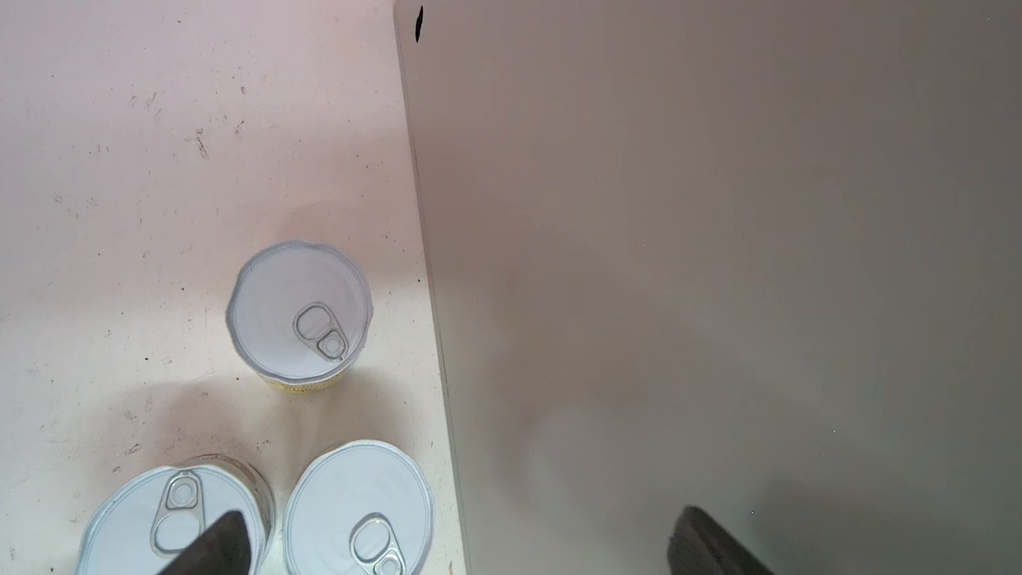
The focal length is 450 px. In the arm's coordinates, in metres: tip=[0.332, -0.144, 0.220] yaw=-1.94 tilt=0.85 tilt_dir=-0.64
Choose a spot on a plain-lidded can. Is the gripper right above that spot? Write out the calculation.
Plain-lidded can: at (170, 503)
Where the gripper would land: (365, 492)
Gap right in the picture ≈ -0.087 m
Gap up in the picture ≈ -0.002 m
Picture right, in the arm's axes = (cos(yaw), sin(yaw)) = (cos(-1.94), sin(-1.94)) = (-0.361, -0.933)
Picture up, in the arm's axes = (-sin(yaw), cos(yaw)) = (0.933, -0.361)
Move = gap right × picture right + gap up × picture up = -0.087 × (-0.361, -0.933) + (-0.002) × (0.933, -0.361) = (0.030, 0.082) m
Goal = tip + move = (0.332, -0.144) + (0.030, 0.082) = (0.362, -0.062) m
Length of the move = √(0.030² + 0.082²) = 0.087 m
Lined up (within 0.02 m)? 0.087 ≥ 0.02, so no
